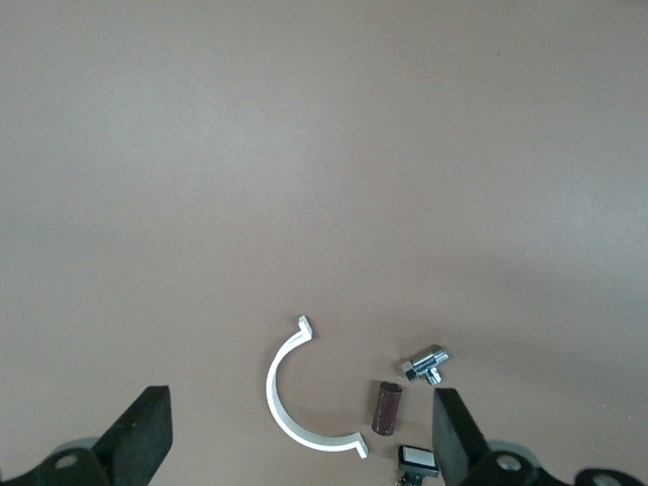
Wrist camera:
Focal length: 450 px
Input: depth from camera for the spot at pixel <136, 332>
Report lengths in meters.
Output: 0.606 m
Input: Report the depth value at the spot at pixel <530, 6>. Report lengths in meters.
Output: 0.521 m
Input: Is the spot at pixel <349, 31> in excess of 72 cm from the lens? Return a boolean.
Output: false
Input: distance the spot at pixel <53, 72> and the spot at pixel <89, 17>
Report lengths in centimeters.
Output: 8.5 cm
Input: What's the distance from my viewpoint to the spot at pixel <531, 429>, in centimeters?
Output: 57.1 cm
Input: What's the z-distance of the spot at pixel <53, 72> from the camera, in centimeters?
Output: 58.0 cm
